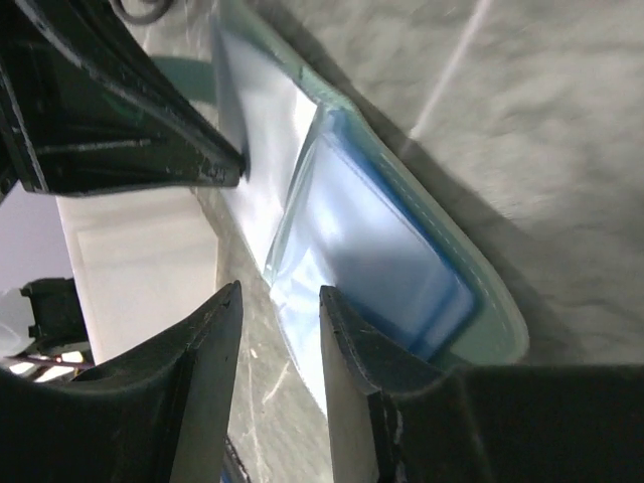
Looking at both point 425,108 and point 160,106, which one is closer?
point 425,108

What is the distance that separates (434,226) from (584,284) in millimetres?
36

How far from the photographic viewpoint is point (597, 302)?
0.09 meters

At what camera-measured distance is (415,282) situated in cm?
11.9

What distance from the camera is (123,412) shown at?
47 millimetres

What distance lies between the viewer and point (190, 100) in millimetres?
233

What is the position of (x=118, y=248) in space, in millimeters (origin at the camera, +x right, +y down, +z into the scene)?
(-107, 3, 222)

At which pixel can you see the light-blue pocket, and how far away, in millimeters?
(374, 231), 129 millimeters

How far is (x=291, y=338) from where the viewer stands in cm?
19.4

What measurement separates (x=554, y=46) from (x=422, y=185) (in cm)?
4.3

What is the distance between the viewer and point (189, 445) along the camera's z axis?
7.6 centimetres

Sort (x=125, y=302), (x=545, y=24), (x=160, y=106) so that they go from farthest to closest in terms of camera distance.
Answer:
(x=125, y=302), (x=160, y=106), (x=545, y=24)

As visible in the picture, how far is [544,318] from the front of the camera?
95 mm

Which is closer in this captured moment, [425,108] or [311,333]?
[425,108]

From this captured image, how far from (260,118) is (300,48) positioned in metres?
0.04

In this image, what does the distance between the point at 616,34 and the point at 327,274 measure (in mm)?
104

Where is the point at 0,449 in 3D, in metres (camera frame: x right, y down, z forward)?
(-0.025, 0.016, 0.033)

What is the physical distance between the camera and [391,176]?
120mm
